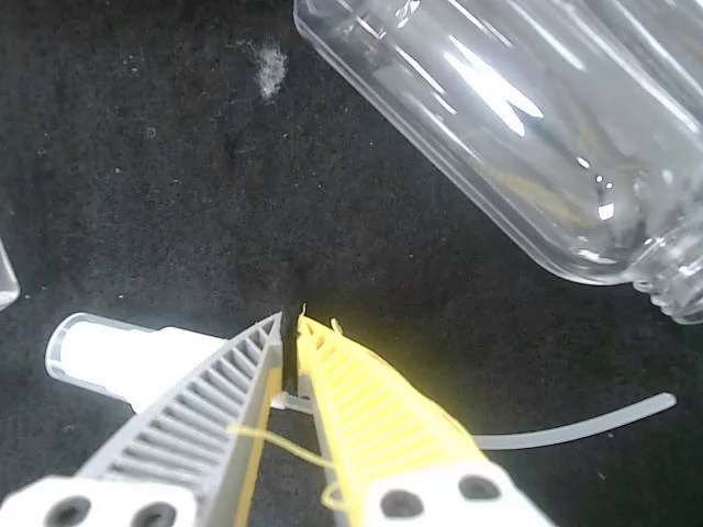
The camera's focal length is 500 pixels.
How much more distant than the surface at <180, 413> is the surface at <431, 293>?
3.9 cm
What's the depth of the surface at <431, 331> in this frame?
13.1 cm
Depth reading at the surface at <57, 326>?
14.1 cm
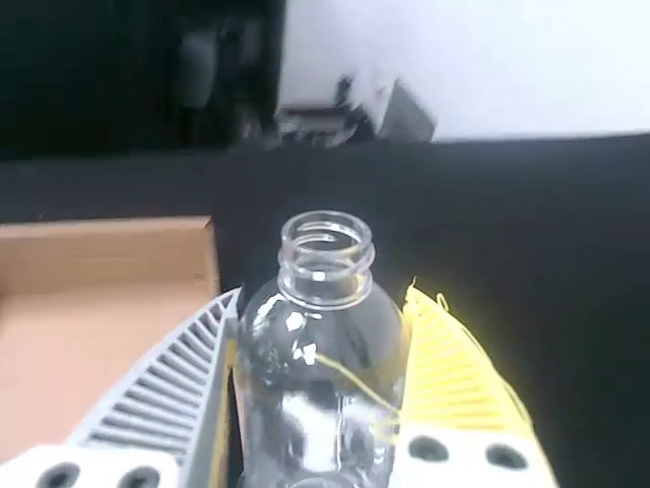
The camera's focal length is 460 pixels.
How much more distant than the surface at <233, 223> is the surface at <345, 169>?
8.6 cm
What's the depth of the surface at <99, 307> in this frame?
31.4 cm
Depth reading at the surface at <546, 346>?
33.6 cm
